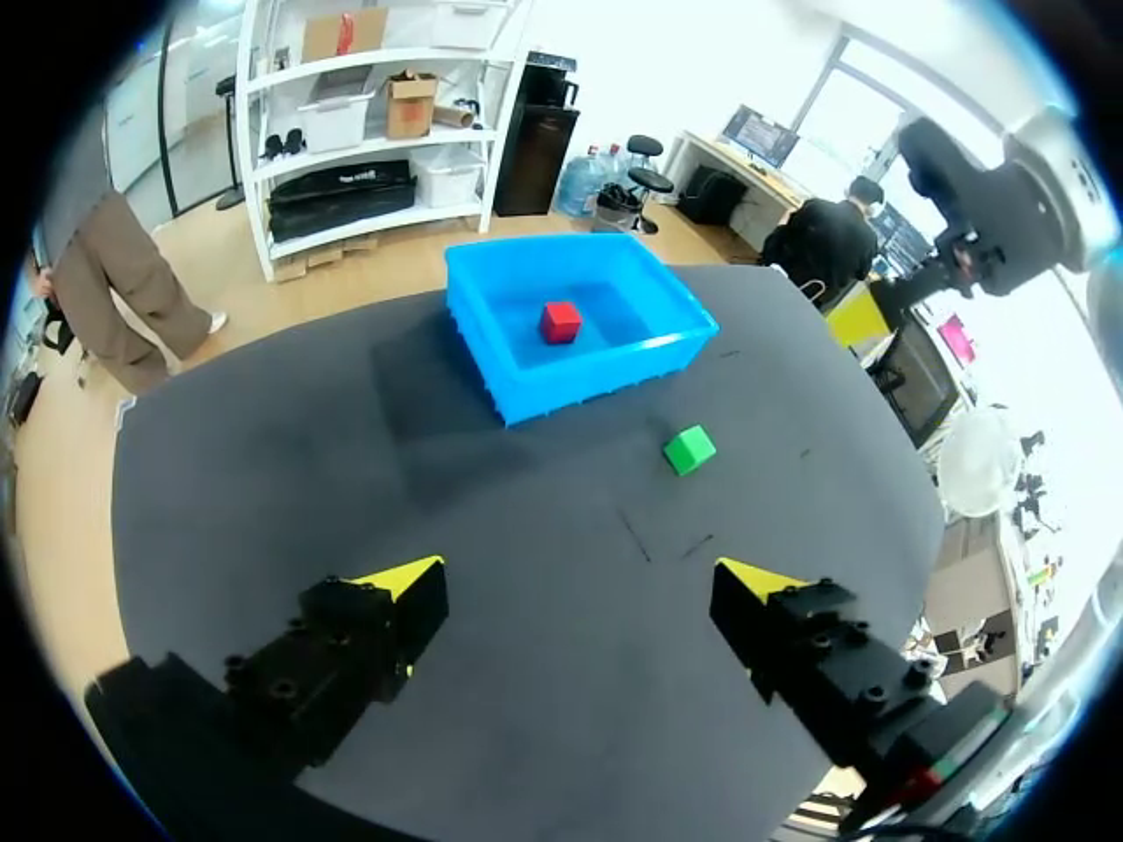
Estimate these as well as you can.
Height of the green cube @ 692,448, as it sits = 3 centimetres
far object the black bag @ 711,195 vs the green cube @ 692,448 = the black bag
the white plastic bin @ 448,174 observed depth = 127 centimetres
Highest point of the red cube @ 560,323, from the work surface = 4 centimetres
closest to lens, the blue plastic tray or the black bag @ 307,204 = the blue plastic tray
